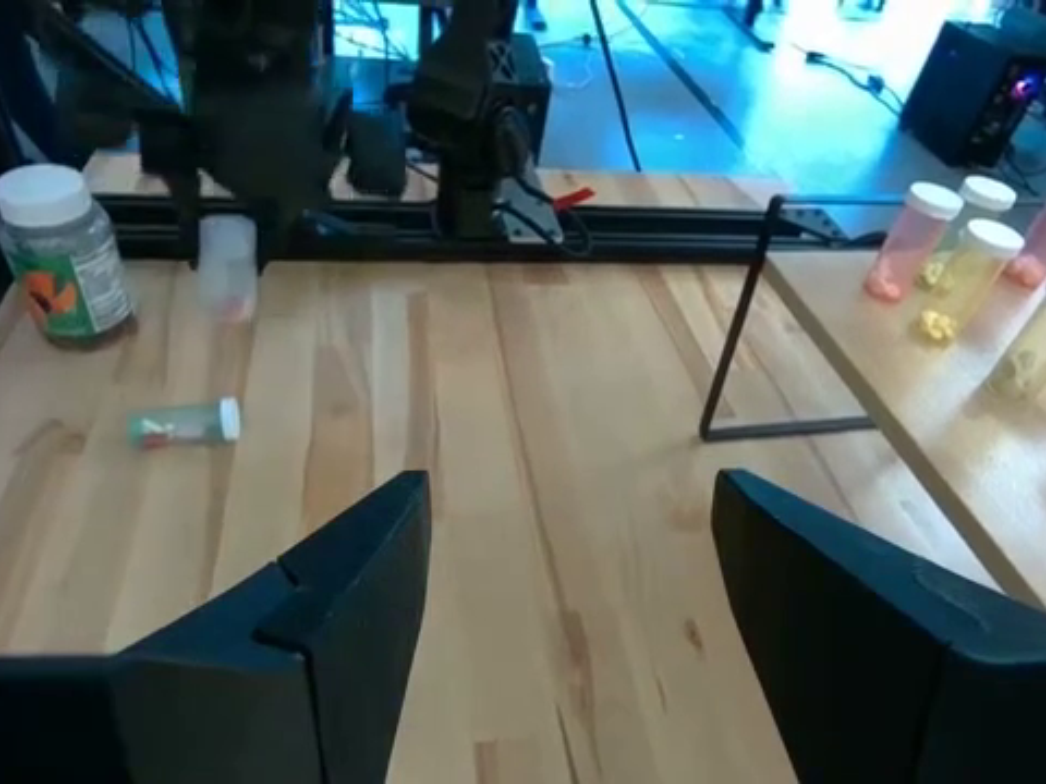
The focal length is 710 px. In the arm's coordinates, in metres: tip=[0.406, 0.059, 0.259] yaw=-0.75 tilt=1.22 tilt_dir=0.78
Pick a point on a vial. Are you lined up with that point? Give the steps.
Vial: at (223, 258)
Going straight down, the gripper lands: below the image
Gap right in the image: about -0.178 m
Gap up in the image: about 0.301 m
Image right, in the arm's axes = (cos(yaw), sin(yaw)) = (cos(-0.75), sin(-0.75)) = (0.732, -0.682)
Image up, in the arm's axes = (-sin(yaw), cos(yaw)) = (0.682, 0.732)
Move = gap right * image right + gap up * image up = -0.178 * (0.732, -0.682) + 0.301 * (0.682, 0.732) = (0.075, 0.342) m
Target = tip + move = (0.406, 0.059) + (0.075, 0.342) = (0.481, 0.401) m
Distance to move = sqrt(0.075^2 + 0.342^2) = 0.350 m
Lined up (within 0.02 m)? 0.350 >= 0.02, so no
